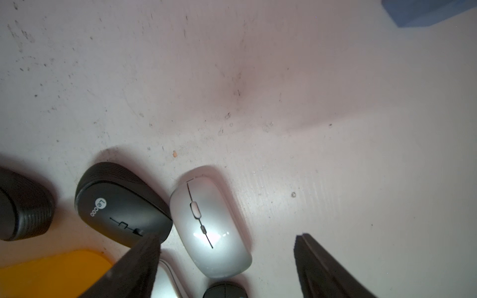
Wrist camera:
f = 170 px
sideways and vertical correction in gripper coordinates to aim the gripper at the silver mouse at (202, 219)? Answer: Move the gripper 0.029 m to the left and 0.043 m down.
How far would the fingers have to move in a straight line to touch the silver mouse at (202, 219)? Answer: Close to 0.074 m.
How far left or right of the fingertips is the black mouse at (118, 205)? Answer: Looks like 0.105 m to the left.
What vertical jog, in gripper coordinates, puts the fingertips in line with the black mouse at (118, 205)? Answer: The TCP, moving up or down in the tool frame to center on the black mouse at (118, 205), needs to go 0.024 m down.
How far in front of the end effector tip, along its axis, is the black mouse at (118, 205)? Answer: Around 0.052 m forward.
